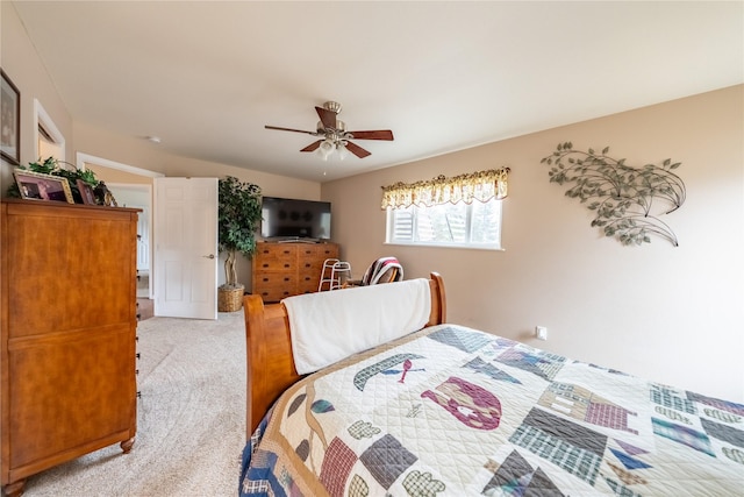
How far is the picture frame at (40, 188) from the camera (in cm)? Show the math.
Edge pixels: (16, 183), (70, 188)
Real size ≈ 26.1 cm
Apparent size = √((70 − 16)² + (188 − 183)²) = 54 px
Focal length ≈ 270 px
Depth = focal length × real size / apparent size = 270 × 26.1 / 54 = 130.5 cm
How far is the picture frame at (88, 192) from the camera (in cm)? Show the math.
Edge pixels: (81, 180), (91, 205)
Real size ≈ 14.4 cm
Apparent size = √((91 − 81)² + (205 − 180)²) = 27 px
Depth = focal length × real size / apparent size = 270 × 14.4 / 27 = 144.0 cm
